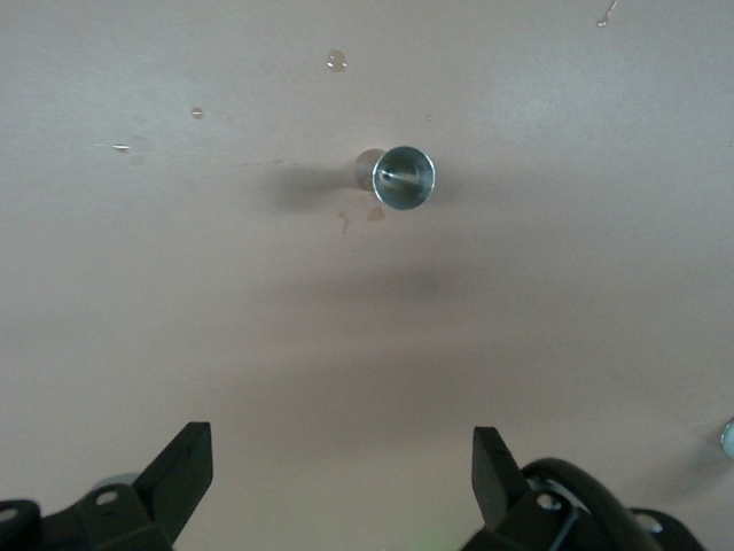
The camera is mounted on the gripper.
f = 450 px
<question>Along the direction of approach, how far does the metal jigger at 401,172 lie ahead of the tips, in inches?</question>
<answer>7.5 inches</answer>
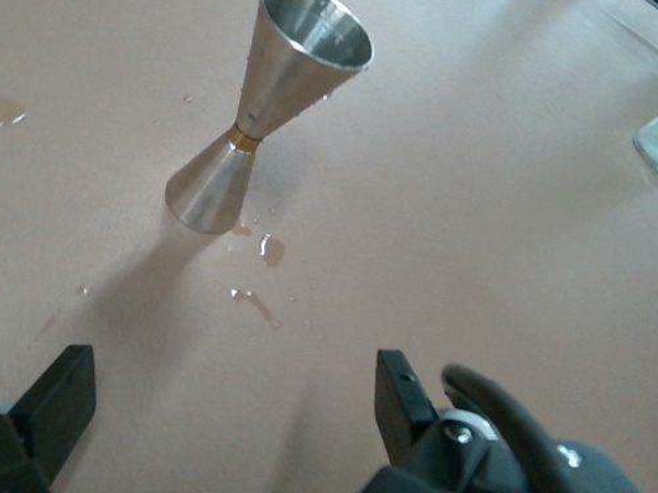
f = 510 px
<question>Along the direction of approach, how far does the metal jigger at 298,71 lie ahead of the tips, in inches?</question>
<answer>0.9 inches</answer>
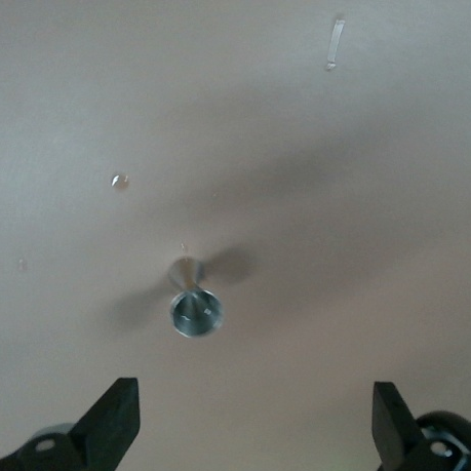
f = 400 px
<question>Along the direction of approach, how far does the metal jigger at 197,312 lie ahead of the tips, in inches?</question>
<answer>8.1 inches</answer>
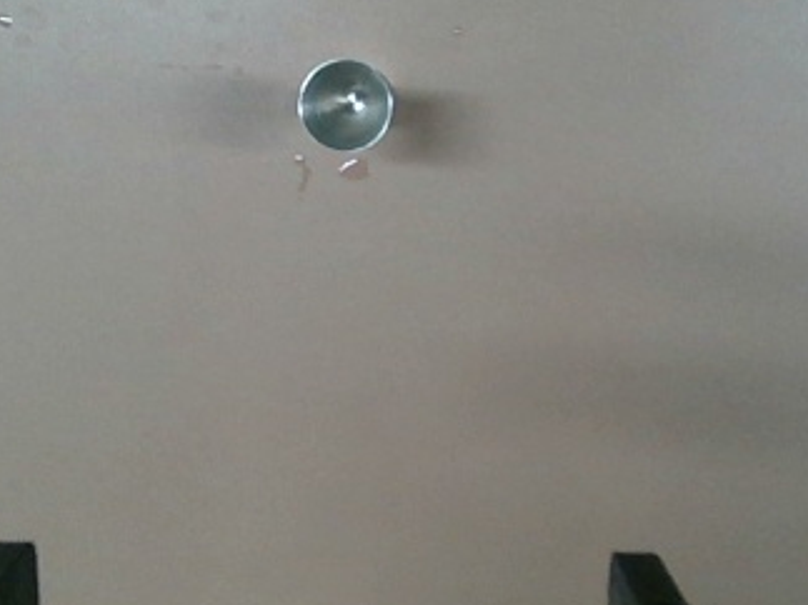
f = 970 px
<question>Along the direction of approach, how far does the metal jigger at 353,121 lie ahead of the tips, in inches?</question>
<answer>15.8 inches</answer>
